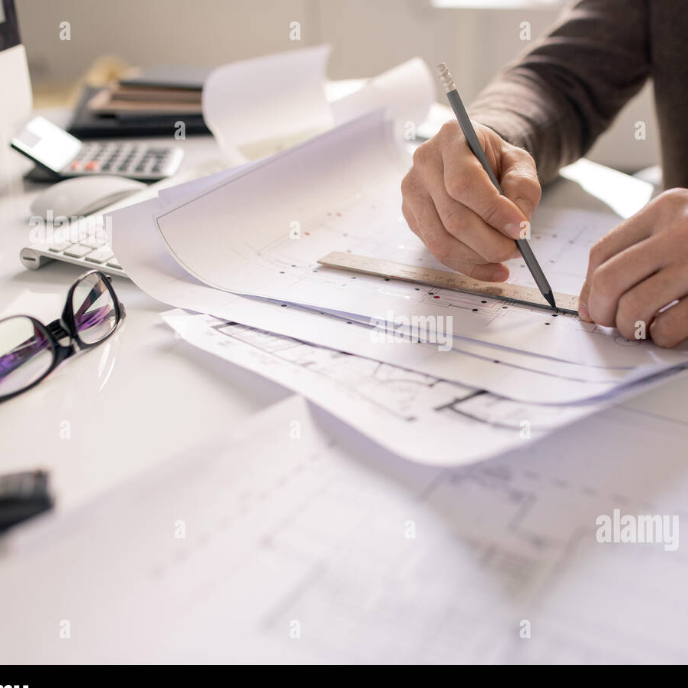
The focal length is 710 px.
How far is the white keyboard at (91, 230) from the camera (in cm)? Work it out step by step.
Opposite edges: (31, 241), (224, 168)
Physical size ≈ 23.3 cm
Size in the image = √((224 - 31)² + (241 - 168)²) = 206 px
Distance = focal length × physical size / size in the image = 710 × 23.3 / 206 = 80.3 cm
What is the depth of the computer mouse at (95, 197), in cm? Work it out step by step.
Opposite edges: (31, 204), (146, 185)
Physical size ≈ 15.2 cm
Size in the image = √((146 - 31)² + (204 - 185)²) = 117 px
Distance = focal length × physical size / size in the image = 710 × 15.2 / 117 = 92.2 cm
